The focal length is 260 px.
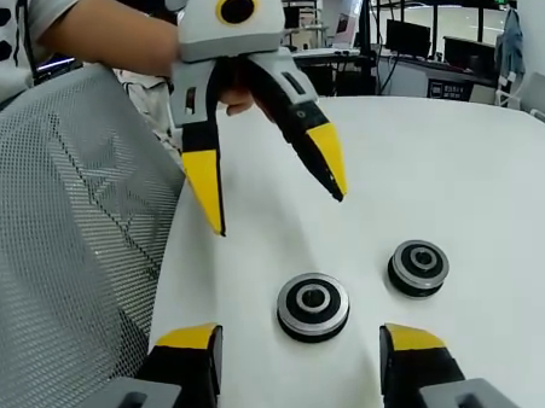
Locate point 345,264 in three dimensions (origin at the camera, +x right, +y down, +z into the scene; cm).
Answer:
(5.3, 4.5, 18.0)

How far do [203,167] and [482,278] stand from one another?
0.22m

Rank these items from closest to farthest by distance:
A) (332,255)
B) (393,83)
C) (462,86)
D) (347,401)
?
(347,401), (332,255), (462,86), (393,83)

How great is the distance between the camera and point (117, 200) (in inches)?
8.11

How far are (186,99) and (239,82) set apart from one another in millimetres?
66

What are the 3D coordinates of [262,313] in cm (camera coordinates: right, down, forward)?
(-0.7, 7.1, 15.5)

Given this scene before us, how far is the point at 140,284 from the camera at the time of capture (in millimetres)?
191

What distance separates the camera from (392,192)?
0.25 m

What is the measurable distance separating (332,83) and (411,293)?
314.8 cm

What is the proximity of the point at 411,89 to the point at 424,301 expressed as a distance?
214.4 centimetres

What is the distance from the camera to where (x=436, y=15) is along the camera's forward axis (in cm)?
224.5

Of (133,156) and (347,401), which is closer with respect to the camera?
(347,401)

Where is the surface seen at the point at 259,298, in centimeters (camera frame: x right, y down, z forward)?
(-1.0, 6.4, 16.5)

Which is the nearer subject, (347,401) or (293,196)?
(347,401)

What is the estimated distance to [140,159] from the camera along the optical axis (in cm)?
26.3

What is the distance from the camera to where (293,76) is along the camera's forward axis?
0.17 meters

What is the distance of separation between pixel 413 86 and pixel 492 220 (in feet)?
6.56

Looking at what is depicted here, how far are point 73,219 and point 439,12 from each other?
14.370 feet

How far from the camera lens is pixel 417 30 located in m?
1.78

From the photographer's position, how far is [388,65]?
1894 millimetres

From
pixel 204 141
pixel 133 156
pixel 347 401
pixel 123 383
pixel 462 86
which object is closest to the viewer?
pixel 123 383

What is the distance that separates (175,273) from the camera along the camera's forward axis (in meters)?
0.19

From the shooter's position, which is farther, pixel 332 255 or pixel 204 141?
pixel 332 255
